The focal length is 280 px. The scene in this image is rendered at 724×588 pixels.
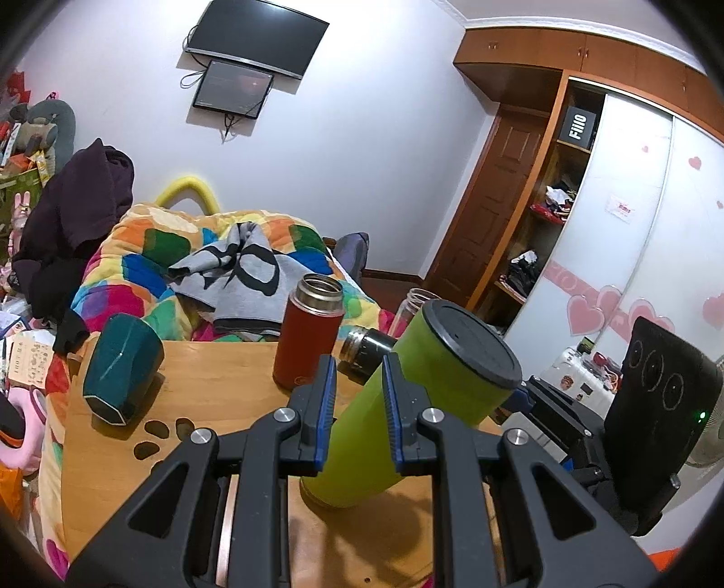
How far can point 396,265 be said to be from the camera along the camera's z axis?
8.561 ft

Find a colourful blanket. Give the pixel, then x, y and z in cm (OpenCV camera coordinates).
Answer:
[166, 246], at (-53.5, -12.6, 61.6)

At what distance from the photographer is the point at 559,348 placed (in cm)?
115.9

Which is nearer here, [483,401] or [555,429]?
[483,401]

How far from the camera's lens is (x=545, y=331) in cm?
123.6

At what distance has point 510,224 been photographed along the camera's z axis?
4.572 ft

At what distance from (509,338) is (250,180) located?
5.965ft

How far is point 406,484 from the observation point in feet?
0.737

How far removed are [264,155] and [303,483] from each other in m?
1.748

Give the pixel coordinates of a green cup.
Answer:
(364, 441)

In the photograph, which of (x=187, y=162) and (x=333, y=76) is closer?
(x=187, y=162)

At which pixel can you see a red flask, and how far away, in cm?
[308, 339], 27.1 cm

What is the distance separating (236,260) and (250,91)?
1.251 meters

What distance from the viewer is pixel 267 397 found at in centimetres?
27.7

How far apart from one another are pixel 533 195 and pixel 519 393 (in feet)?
5.254

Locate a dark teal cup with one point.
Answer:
(120,371)

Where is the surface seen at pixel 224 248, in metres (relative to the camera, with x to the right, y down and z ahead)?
(-0.327, -0.106, 0.600)

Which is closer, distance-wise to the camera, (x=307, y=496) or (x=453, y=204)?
(x=307, y=496)

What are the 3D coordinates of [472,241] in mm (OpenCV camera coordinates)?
(994, -459, 2352)

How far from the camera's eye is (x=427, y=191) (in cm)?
230.8

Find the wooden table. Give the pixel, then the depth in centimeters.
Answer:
[204,407], 22.8 centimeters

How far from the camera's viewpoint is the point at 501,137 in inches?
81.33
